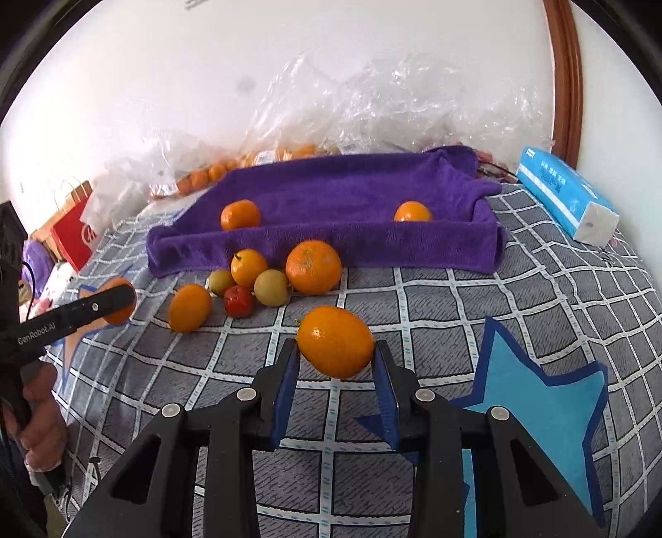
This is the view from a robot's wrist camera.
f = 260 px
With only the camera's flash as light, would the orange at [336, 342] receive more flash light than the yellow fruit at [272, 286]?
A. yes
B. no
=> A. yes
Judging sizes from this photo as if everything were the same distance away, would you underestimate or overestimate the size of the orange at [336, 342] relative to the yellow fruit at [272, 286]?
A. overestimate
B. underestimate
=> A. overestimate
